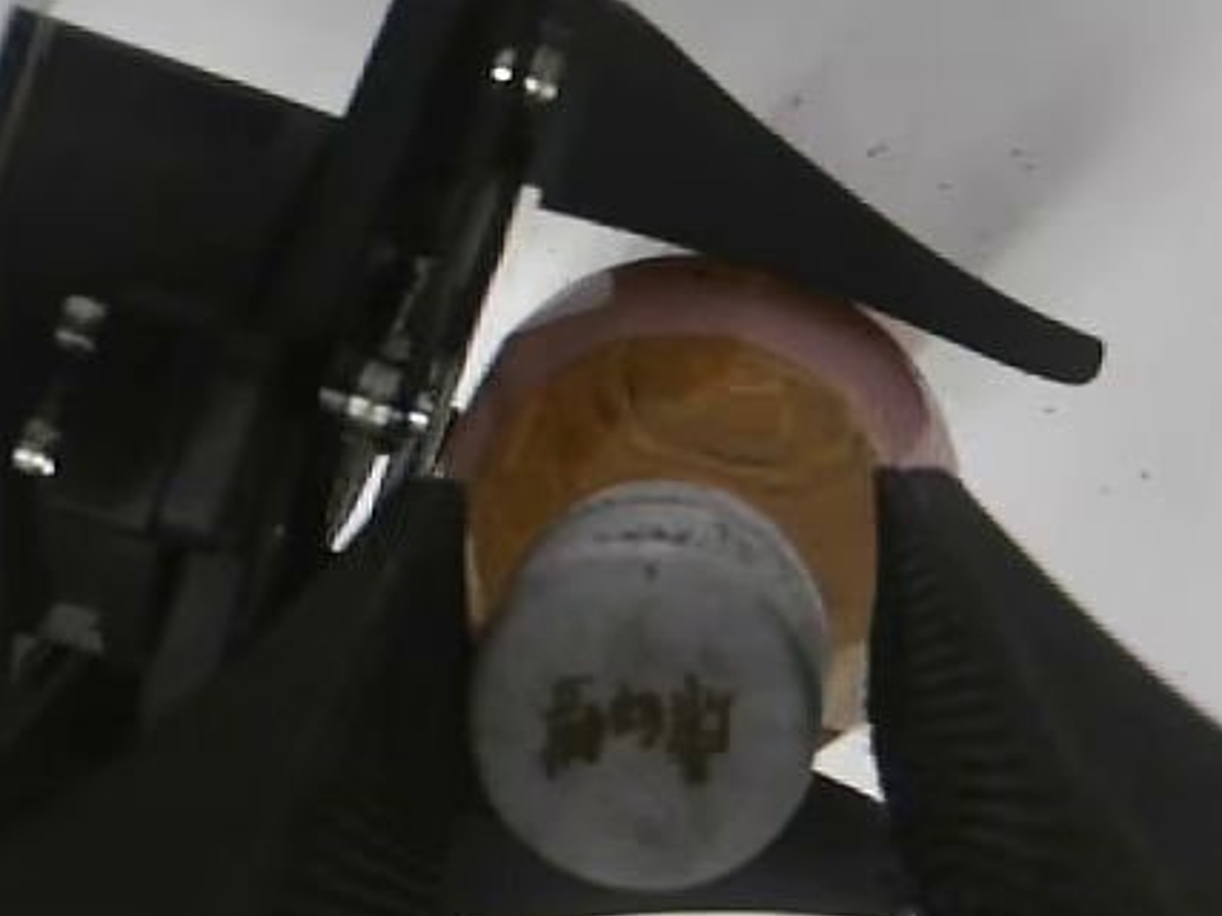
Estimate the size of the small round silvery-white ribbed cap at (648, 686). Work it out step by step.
Real span ≈ 3.1 cm
Opposite edges: (624, 885), (674, 484)
Span in the image = √((674 - 624)² + (885 - 484)²) = 404 px
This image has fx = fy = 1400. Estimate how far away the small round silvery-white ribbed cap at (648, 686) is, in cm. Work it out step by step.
Depth = focal length × real span / span in the image = 1400 × 3.1 / 404 = 10.7 cm
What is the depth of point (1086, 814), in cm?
7.1
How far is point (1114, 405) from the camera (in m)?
0.320
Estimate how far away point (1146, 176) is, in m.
0.313
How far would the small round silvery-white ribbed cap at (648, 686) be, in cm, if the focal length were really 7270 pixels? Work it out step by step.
Depth = focal length × real span / span in the image = 7270 × 3.1 / 404 = 55.8 cm
